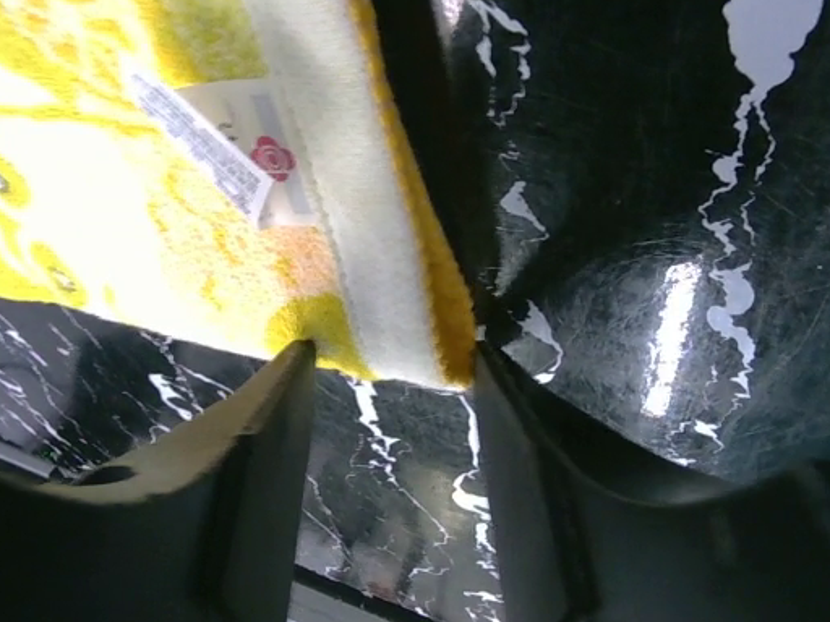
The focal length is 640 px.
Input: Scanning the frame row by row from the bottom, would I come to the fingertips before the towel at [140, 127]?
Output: Yes
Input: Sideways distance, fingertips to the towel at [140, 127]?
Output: Left: 2.0 inches
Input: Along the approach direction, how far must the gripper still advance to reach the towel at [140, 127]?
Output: 1.0 inches
